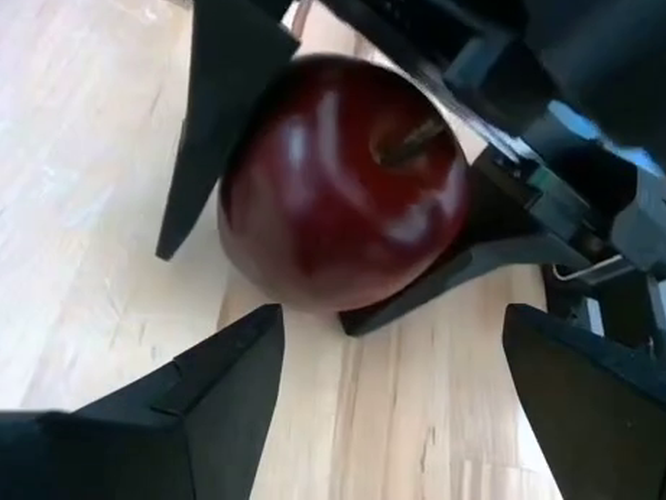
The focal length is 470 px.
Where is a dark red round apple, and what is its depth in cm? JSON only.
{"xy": [343, 213], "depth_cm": 10.6}
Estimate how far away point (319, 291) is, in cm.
11.7
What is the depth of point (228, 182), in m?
0.12
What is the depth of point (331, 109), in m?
0.10
